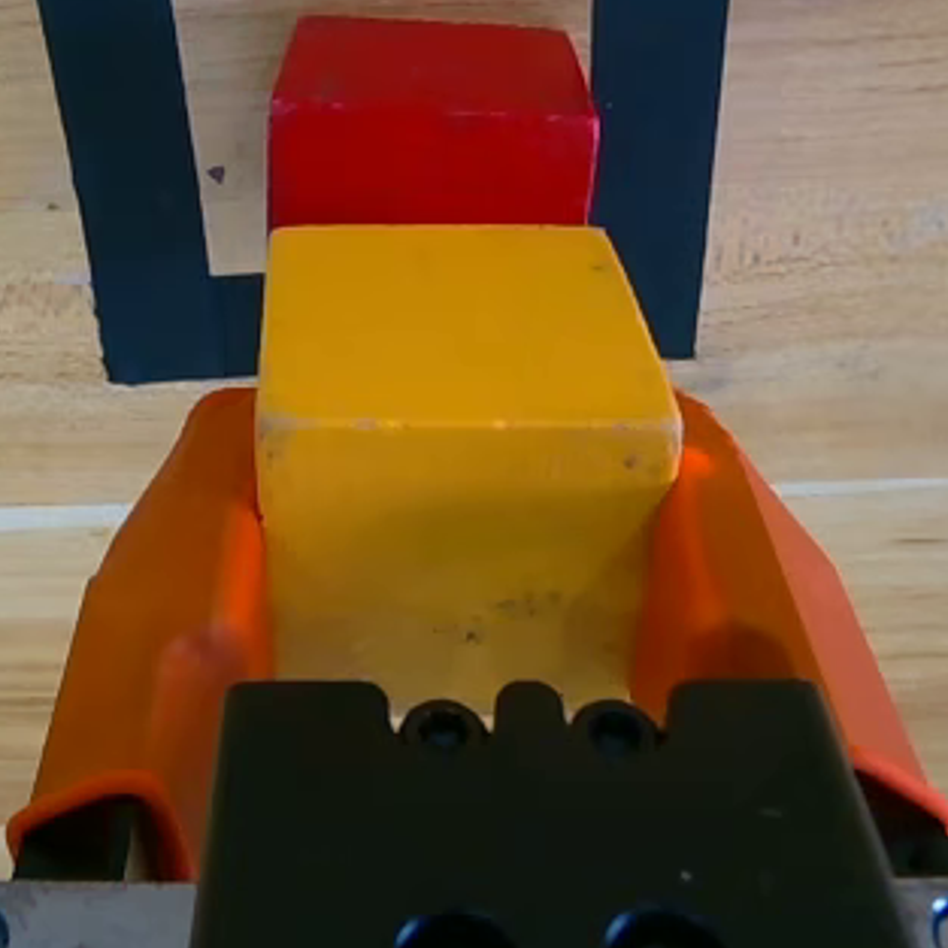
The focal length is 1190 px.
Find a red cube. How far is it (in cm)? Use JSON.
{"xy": [410, 122], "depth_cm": 14.1}
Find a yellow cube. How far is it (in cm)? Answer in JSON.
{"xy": [470, 431], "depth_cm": 11.4}
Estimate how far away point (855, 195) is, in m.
0.19
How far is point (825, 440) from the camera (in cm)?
21.3
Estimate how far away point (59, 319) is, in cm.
20.3
